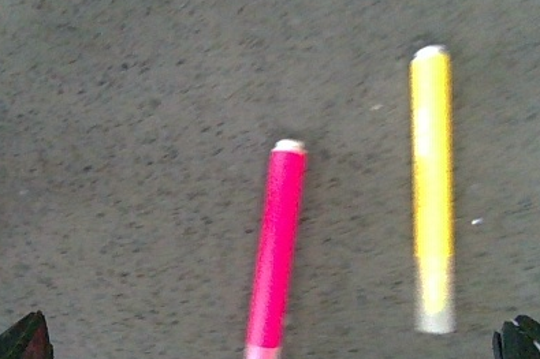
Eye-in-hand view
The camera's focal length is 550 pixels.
<question>Report the distance the pink pen at (286, 167) lies ahead of the fingertips along the gripper's heading. In centimetres, please. Answer in JSON.</question>
<answer>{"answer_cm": 15.3}</answer>
<question>Sideways and up-down adjustment to point the claw at the yellow marker at (429, 68)? In centimetres, please. Answer in JSON. Use signs: + is right and up.</question>
<answer>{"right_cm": 8.7, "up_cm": 0.1}</answer>
<question>Should the hand be moved left or right to match up with the pink pen at (286, 167)? Answer in JSON.</question>
<answer>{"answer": "right"}</answer>
<question>What's the along-axis gap between the gripper tips and the yellow marker at (429, 68)? In centimetres, please. Answer in JSON.</question>
<answer>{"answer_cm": 17.3}</answer>
